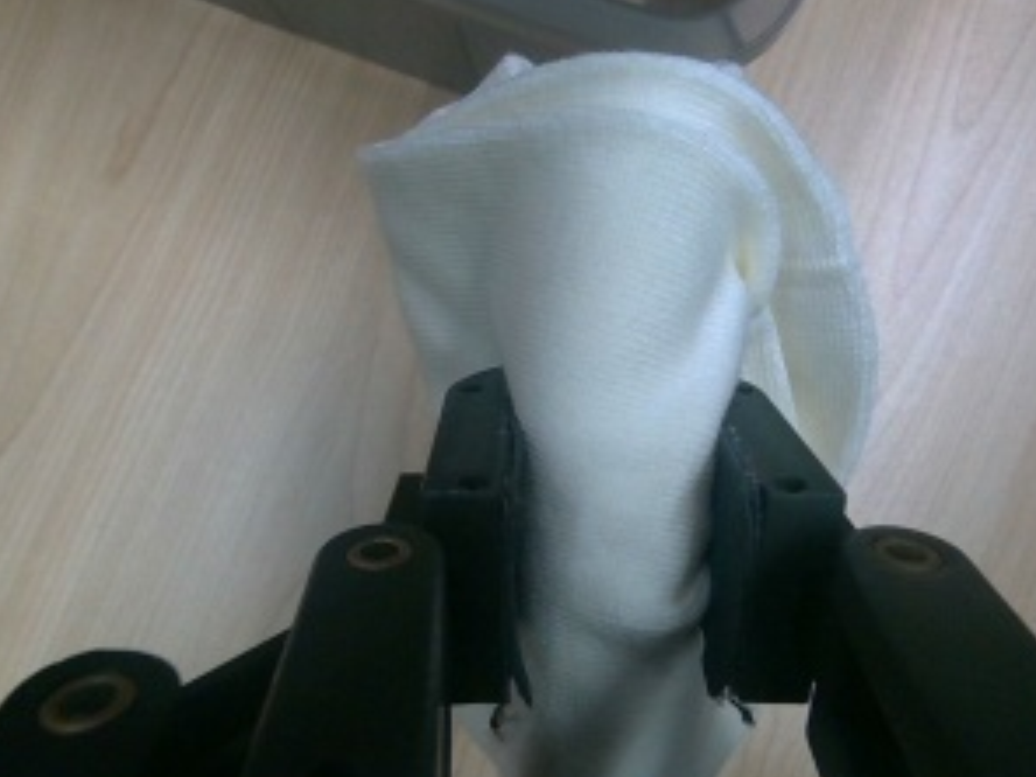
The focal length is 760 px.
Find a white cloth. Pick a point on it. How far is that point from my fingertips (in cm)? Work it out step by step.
Where the fingertips would meet: pixel (593, 460), depth ≈ 11.4 cm
White cloth: pixel (614, 218), depth ≈ 8.7 cm
Ahead = object depth − fingertip depth = 8.7 − 11.4 = -2.7 cm
Right of the fingertips ≈ 0.0 cm
Down from the fingertips ≈ -2.9 cm
Distance = √(ahead² + right² + down²) = √((-2.7)² + 0.0² + (-2.9)²) = 4.0 cm
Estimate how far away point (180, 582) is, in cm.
22.1
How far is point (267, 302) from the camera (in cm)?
22.3
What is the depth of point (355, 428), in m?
0.220
